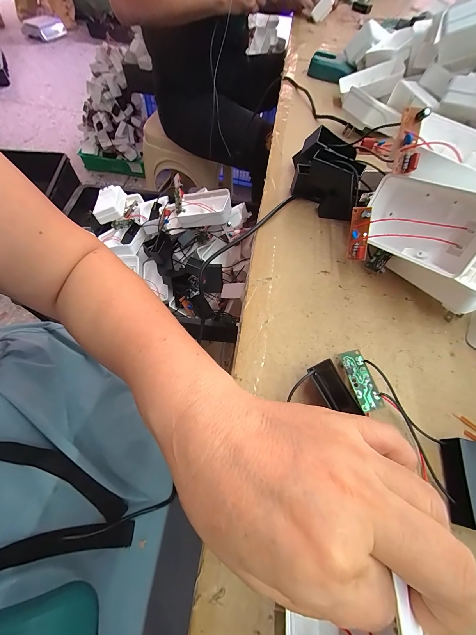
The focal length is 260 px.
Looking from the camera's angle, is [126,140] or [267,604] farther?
[126,140]

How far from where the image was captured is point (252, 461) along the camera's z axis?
103 mm

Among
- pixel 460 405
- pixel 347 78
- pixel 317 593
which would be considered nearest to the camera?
pixel 317 593

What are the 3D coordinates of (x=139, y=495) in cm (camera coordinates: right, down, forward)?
(-12.8, 23.2, 33.3)

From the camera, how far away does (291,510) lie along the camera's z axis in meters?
0.088

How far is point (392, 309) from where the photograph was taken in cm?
23.5

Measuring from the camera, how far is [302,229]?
0.913ft

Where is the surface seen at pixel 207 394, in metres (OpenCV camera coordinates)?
(-0.016, 0.040, 0.133)

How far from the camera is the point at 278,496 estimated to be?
9.2cm

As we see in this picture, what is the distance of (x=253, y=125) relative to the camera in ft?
2.292

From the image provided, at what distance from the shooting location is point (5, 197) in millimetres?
163

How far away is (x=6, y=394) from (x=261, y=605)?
0.941ft

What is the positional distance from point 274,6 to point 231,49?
5.52 inches

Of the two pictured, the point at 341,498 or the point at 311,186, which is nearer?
the point at 341,498

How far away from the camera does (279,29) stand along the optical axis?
3.610 feet

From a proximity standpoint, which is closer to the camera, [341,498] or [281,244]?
[341,498]

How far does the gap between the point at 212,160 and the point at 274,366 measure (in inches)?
33.16

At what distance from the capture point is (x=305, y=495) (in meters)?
0.089

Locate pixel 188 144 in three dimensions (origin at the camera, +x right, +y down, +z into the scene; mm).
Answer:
(-166, -576, 853)

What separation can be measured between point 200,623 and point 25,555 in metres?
0.267

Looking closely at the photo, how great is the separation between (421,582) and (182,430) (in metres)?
0.100

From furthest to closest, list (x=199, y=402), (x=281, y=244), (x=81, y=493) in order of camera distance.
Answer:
(x=81, y=493) → (x=281, y=244) → (x=199, y=402)

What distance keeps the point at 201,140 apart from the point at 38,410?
86.3 centimetres
